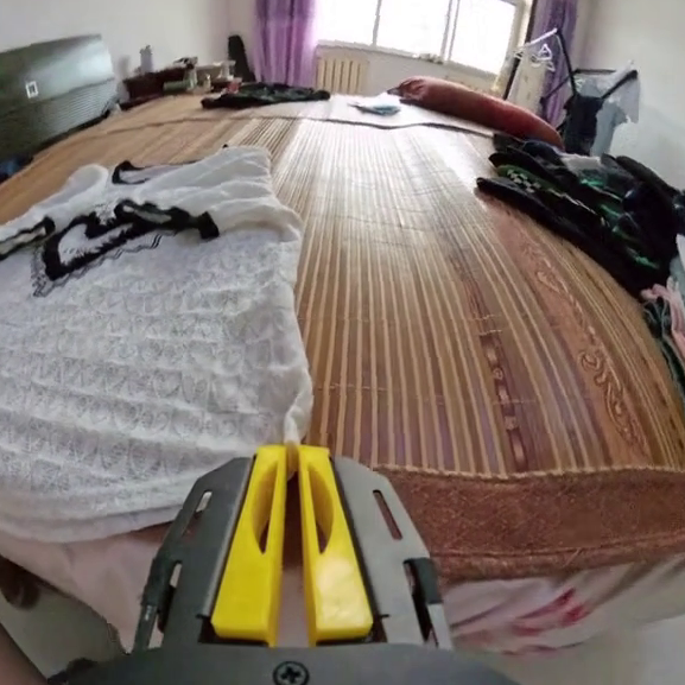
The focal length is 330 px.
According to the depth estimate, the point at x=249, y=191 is 19 inches from the camera.
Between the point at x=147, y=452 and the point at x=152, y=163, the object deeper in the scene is the point at x=152, y=163.
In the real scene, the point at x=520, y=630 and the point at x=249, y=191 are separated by 23 inches, point to point.
